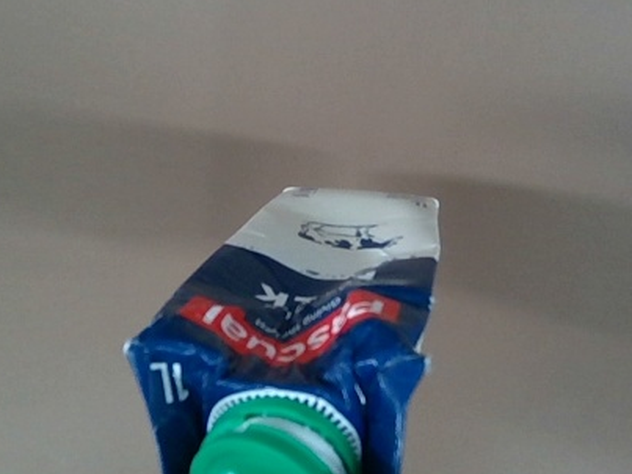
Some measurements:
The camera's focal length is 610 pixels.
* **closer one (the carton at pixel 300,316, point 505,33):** the carton at pixel 300,316
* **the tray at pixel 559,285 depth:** tray not visible
